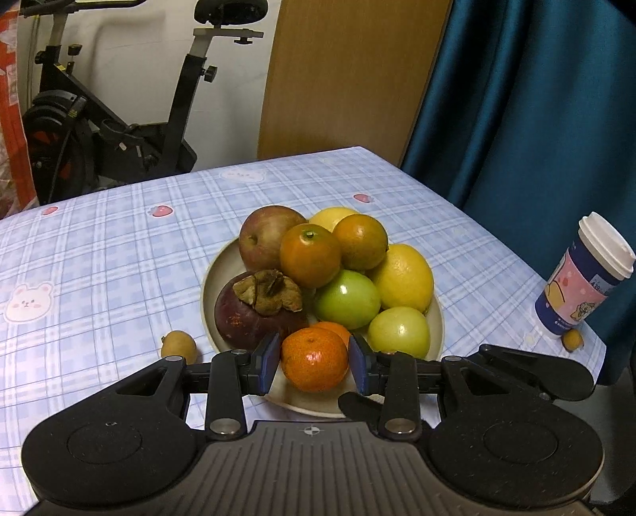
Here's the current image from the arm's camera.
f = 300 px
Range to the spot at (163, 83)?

0.886 m

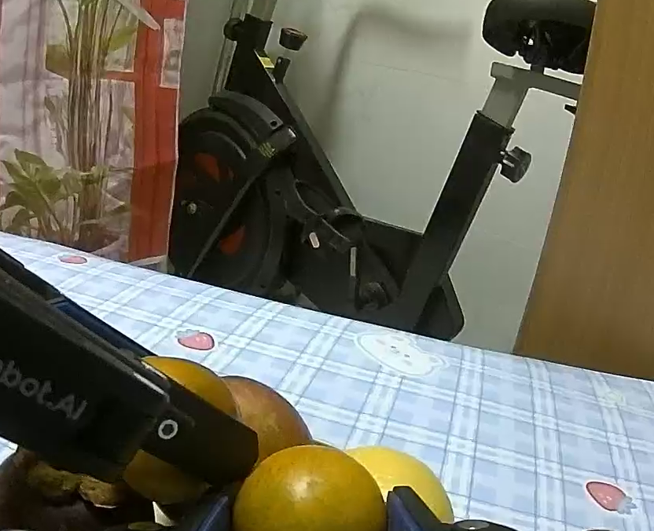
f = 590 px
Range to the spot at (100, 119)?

1.052 m

